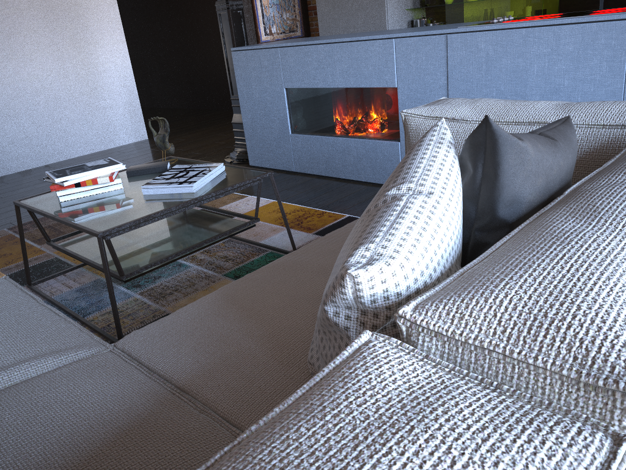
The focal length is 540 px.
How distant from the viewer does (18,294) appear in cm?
145

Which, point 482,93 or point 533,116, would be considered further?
point 482,93

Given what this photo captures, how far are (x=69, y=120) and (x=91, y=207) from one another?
11.7ft

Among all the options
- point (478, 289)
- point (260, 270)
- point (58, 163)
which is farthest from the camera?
point (58, 163)

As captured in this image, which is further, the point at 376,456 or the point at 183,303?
the point at 183,303

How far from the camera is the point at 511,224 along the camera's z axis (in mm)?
896

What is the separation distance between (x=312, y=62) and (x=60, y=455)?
2842mm

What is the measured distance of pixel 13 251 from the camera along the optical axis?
285 cm

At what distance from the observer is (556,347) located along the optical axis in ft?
1.63

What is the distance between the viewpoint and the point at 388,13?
5.43 meters

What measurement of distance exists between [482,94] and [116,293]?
189 centimetres

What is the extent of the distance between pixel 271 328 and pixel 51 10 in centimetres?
487

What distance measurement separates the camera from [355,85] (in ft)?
10.1

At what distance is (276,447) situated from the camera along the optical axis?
419 mm

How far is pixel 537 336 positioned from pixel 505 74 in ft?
7.34

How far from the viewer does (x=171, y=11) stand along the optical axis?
282 inches

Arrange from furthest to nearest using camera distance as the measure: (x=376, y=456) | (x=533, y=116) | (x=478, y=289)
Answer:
(x=533, y=116) → (x=478, y=289) → (x=376, y=456)

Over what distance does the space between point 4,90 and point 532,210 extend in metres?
4.96

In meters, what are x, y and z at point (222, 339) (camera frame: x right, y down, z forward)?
(-0.18, 0.20, 1.08)

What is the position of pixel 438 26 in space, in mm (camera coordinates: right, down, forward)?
(725, -1226, 3130)

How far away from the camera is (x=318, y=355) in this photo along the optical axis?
87 centimetres

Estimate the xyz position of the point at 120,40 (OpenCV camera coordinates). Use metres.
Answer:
(-1.89, -1.94, 5.30)

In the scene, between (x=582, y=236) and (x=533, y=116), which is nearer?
(x=582, y=236)
